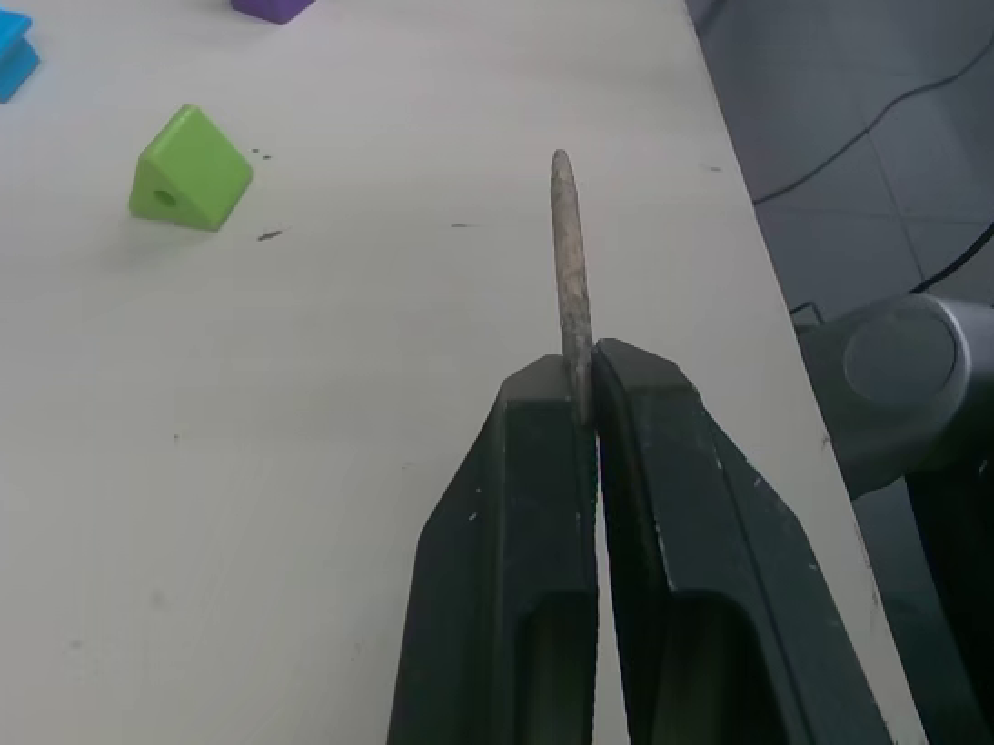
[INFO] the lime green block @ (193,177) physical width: 3.1 cm
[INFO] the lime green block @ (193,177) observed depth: 22.7 cm
